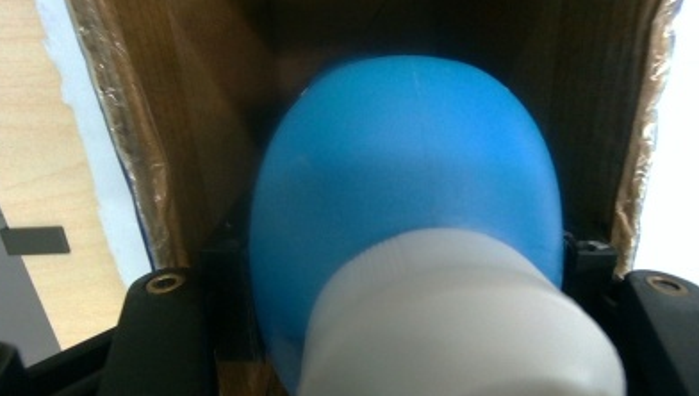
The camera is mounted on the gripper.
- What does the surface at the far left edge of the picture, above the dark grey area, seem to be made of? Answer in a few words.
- Light-coloured wood
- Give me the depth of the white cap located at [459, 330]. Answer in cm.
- Around 4.7 centimeters.
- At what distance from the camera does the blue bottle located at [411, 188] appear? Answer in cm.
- Around 7.0 centimeters.
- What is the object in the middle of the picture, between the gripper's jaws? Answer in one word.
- Bottle
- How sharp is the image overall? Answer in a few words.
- Somewhat soft and blurry
